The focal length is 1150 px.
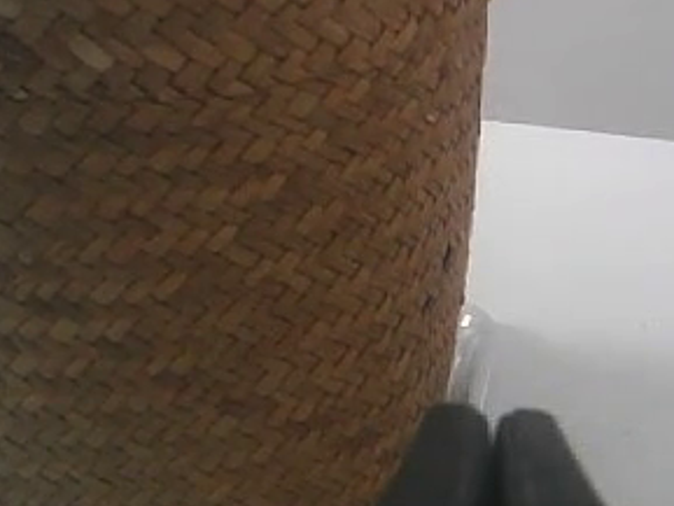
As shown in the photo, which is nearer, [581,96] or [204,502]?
[204,502]

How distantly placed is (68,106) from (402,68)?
82 mm

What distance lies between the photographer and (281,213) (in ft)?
0.97

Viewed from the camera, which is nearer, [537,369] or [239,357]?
[239,357]

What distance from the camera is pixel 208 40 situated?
265mm

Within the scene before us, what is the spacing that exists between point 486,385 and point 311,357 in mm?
174

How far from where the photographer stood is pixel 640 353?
0.50 meters

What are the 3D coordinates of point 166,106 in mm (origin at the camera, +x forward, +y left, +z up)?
(273, 39, 34)

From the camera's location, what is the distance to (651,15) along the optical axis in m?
0.82

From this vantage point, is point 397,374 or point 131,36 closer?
point 131,36

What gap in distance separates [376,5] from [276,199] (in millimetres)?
55

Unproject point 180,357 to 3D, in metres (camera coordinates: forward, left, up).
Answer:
(0.313, 0.040, -0.027)

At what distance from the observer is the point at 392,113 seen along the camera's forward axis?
0.30m

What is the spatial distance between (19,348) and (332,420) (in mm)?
87

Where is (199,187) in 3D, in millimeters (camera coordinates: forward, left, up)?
(287, 33, 16)

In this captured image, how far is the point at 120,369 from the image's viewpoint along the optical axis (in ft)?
1.03

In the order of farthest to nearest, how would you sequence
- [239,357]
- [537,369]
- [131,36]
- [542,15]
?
[542,15] → [537,369] → [239,357] → [131,36]

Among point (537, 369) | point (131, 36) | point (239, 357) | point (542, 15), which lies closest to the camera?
point (131, 36)

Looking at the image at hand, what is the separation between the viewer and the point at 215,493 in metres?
0.34

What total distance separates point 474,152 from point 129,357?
0.12 meters

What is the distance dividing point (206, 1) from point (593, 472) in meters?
0.25

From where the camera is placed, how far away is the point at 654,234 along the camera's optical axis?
602 mm

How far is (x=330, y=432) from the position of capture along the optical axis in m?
0.34
